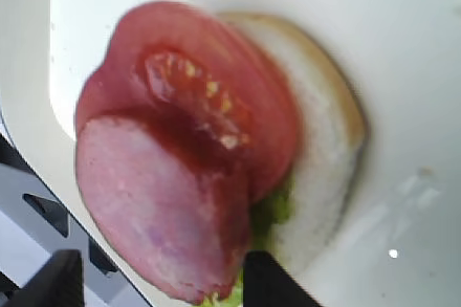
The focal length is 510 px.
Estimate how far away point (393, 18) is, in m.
0.117
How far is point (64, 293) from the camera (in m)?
0.103
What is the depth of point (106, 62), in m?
0.146
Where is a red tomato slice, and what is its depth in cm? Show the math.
Pixel: (174, 58)
Opposite edges: (105, 58), (299, 134)
Size in pixels = √((299 − 105)² + (134 − 58)²) = 208 px
Real size ≈ 5.8 cm
Depth = focal length × real size ÷ size in pixels = 510 × 5.8 ÷ 208 = 14.2 cm
